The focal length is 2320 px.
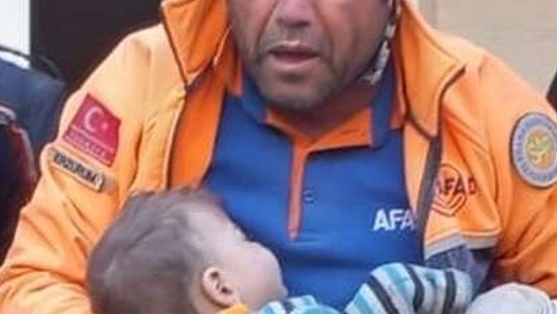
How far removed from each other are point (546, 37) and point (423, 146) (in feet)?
7.01

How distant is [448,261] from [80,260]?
46 centimetres

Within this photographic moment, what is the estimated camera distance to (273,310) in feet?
8.95

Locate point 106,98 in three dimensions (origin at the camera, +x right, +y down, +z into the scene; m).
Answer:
(-0.22, -0.07, 2.95)

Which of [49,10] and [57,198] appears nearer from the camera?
[57,198]

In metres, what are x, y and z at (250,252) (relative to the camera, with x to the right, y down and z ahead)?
(-0.03, 0.12, 2.80)

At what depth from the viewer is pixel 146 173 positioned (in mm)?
2907

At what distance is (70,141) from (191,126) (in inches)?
6.0

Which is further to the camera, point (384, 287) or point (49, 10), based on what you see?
point (49, 10)

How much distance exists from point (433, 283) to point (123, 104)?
1.72 ft

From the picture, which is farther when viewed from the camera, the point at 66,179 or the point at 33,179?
the point at 33,179

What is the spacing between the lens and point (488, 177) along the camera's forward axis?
2.92 meters

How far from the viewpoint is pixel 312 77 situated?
2896mm

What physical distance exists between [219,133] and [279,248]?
0.18m

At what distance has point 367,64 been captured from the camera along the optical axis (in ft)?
9.70

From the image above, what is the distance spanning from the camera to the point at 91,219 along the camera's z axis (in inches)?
115

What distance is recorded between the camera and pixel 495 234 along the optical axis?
2.93 metres

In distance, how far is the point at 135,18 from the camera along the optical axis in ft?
22.0

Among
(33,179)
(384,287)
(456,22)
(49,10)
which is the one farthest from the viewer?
(49,10)

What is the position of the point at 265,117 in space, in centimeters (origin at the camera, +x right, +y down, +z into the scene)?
(-2, -5, 294)

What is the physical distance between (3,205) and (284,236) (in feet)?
3.05

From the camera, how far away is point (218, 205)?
287cm

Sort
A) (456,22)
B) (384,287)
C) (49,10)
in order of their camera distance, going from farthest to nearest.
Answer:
(49,10) → (456,22) → (384,287)
